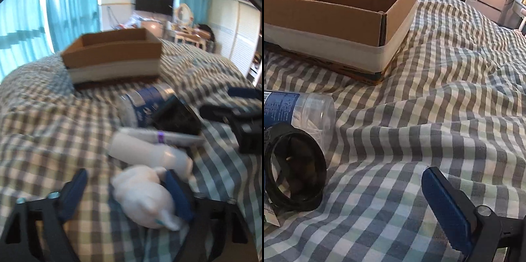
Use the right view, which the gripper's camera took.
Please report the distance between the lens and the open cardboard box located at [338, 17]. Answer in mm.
around 193 millimeters
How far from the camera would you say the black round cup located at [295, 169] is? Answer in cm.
around 14.6 centimeters
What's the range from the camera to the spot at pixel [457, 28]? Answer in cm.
around 41.2 centimeters
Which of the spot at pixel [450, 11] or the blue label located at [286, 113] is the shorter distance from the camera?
the blue label located at [286, 113]
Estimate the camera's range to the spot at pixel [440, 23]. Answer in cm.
around 41.4 centimeters
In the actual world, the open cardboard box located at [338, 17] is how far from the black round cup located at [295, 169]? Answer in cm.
around 16.6 centimeters
